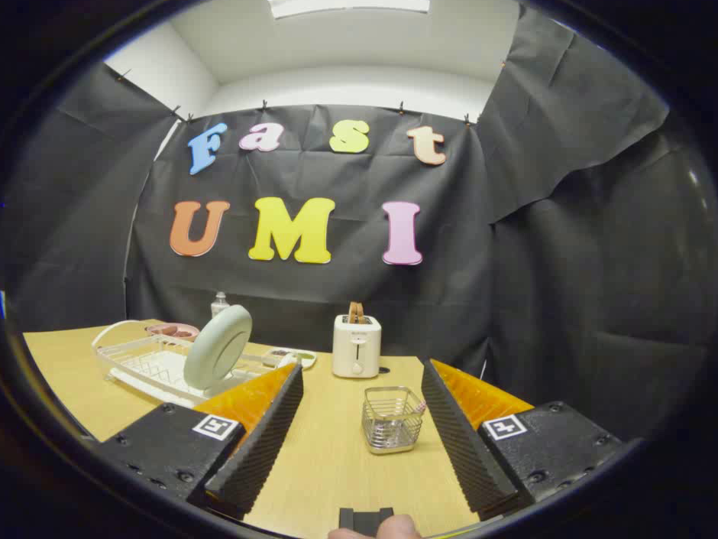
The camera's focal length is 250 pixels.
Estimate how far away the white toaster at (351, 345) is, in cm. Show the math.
True size ≈ 12.0 cm
Edge pixels: (333, 345), (380, 347)
Apparent size = √((380 − 333)² + (347 − 345)²) = 47 px
Depth = focal length × true size / apparent size = 250 × 12.0 / 47 = 63.8 cm
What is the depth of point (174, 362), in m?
0.431
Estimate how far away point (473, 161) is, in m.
1.038
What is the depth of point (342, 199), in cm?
101.1
